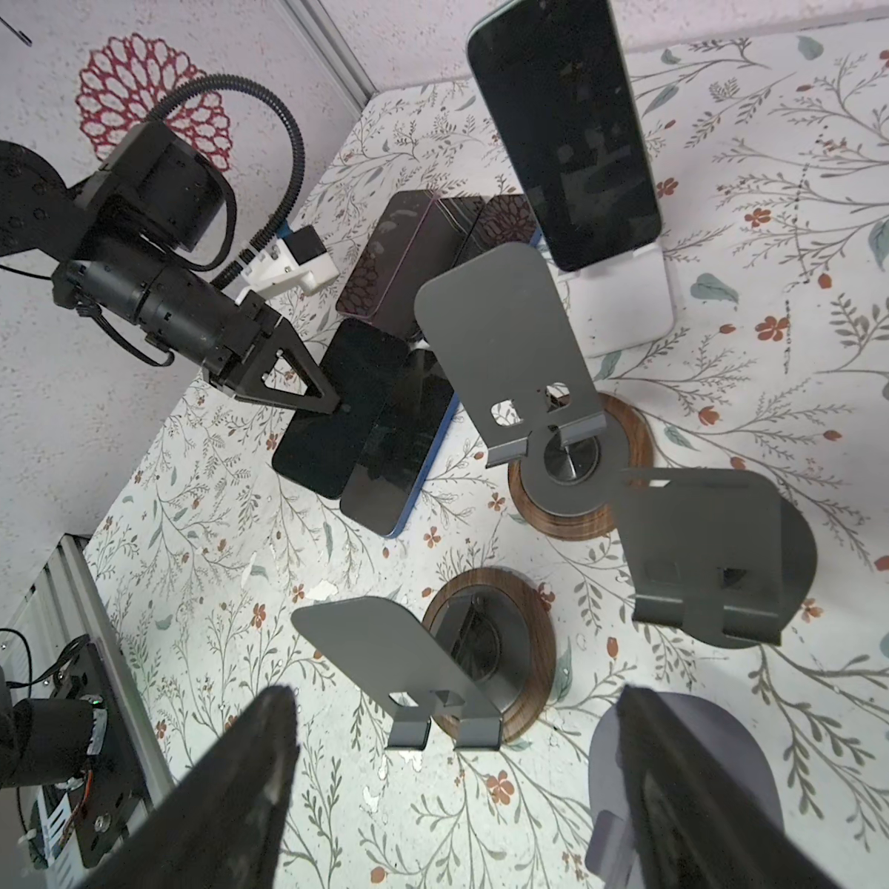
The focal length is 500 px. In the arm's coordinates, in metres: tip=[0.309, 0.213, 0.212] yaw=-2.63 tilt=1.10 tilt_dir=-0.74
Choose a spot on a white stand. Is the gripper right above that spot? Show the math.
White stand: pixel (618, 291)
Where the gripper would land: (667, 735)
Offset right in the picture ≈ 0.025 m (as if seen from straight overhead; perspective puts the point's pixel left of the landing spot)
Offset up in the picture ≈ 0.250 m
Picture right, in the arm's axes = (cos(yaw), sin(yaw)) = (cos(-2.63), sin(-2.63)) = (-0.872, -0.490)
Picture up, in the arm's axes = (-sin(yaw), cos(yaw)) = (0.490, -0.872)
Move = offset right * picture right + offset up * picture up = 0.025 * (-0.872, -0.490) + 0.250 * (0.490, -0.872) = (0.101, -0.230) m
Goal = tip + move = (0.309, 0.213) + (0.101, -0.230) = (0.410, -0.017) m
Length of the move = sqrt(0.101^2 + (-0.230)^2) = 0.251 m
Lined up (within 0.02 m)? 0.251 >= 0.02, so no
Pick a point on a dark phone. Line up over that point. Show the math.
Dark phone: pixel (322, 442)
Where the gripper would land: (667, 735)
Offset right in the picture ≈ -0.251 m
Offset up in the picture ≈ 0.221 m
Picture right, in the arm's axes = (cos(yaw), sin(yaw)) = (cos(-2.63), sin(-2.63)) = (-0.872, -0.490)
Picture up, in the arm's axes = (-sin(yaw), cos(yaw)) = (0.490, -0.872)
Move = offset right * picture right + offset up * picture up = -0.251 * (-0.872, -0.490) + 0.221 * (0.490, -0.872) = (0.327, -0.070) m
Goal = tip + move = (0.309, 0.213) + (0.327, -0.070) = (0.636, 0.143) m
Length of the move = sqrt(0.327^2 + (-0.070)^2) = 0.334 m
Lined up already (within 0.02 m)? 0.334 >= 0.02, so no
